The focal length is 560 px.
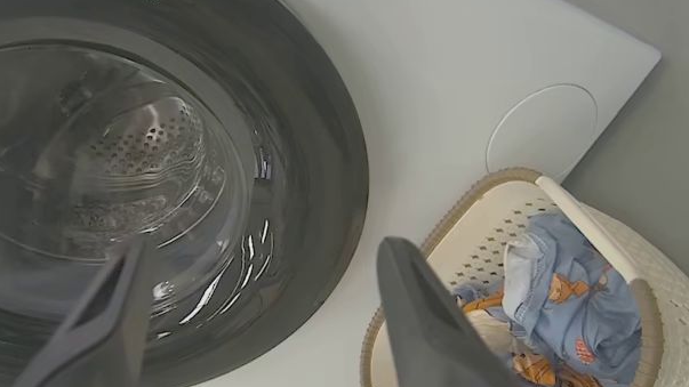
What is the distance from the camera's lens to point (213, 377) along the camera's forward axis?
581mm

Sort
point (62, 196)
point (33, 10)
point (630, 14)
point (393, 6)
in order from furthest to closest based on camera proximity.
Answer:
point (630, 14) > point (62, 196) > point (393, 6) > point (33, 10)

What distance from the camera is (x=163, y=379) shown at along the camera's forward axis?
0.567 metres

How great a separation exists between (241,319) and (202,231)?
0.316 ft

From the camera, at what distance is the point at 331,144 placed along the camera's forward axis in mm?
439

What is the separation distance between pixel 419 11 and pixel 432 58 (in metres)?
0.042

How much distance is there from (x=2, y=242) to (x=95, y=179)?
4.27 inches

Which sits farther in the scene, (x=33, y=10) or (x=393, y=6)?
(x=393, y=6)

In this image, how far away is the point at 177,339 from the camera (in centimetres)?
55.3

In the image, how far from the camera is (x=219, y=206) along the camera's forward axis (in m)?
0.536

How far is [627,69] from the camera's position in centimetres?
54.7

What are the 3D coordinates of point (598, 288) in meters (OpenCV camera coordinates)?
(0.194, 0.074, 0.469)

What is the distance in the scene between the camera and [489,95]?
51.4 cm

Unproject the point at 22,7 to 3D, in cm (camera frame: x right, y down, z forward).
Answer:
(-20.4, -12.0, 33.1)

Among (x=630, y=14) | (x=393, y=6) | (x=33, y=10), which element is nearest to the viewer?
(x=33, y=10)

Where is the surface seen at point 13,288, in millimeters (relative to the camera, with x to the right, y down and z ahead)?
(-323, 93, 503)

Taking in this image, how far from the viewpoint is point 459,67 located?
49.0 cm

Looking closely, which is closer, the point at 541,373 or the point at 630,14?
the point at 541,373

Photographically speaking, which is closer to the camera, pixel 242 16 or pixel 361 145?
pixel 242 16

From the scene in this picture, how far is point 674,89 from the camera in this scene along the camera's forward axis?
0.559 m

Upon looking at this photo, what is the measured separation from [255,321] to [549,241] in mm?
274

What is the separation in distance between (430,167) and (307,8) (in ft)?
0.640

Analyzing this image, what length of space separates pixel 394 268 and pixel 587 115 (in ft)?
1.700
